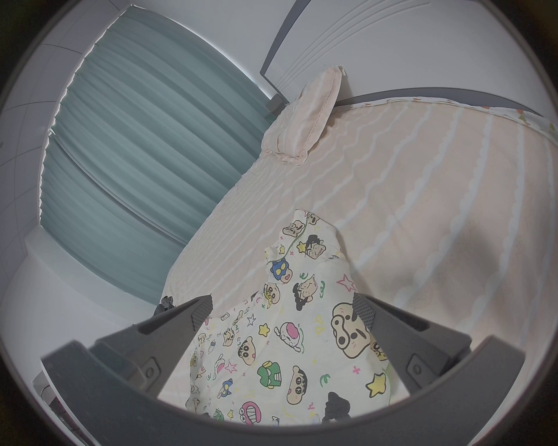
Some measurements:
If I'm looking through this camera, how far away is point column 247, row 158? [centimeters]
137.4
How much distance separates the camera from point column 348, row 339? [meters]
0.107
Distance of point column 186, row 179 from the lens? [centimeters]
128.0
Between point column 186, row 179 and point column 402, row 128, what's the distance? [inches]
62.1
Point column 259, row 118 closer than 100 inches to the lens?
yes
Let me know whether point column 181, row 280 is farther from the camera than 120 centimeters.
no
